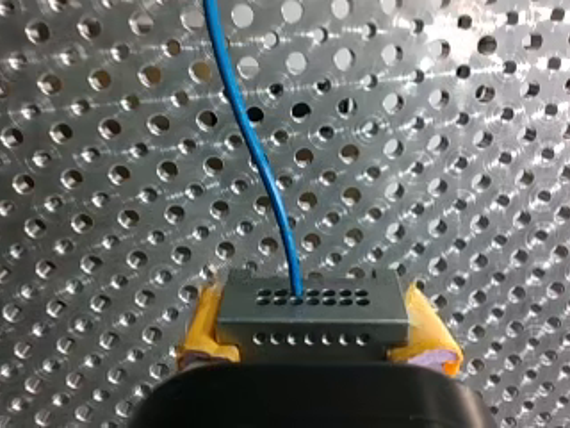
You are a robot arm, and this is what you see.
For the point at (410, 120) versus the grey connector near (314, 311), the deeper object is the point at (410, 120).
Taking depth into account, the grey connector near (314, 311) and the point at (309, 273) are 14.2 cm apart.
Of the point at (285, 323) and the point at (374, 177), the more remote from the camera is the point at (374, 177).
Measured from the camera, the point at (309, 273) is 25.7 cm away.
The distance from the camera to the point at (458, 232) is 25.2 cm.
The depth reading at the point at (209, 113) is 23.4 cm.
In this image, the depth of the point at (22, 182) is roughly 23.7 cm.
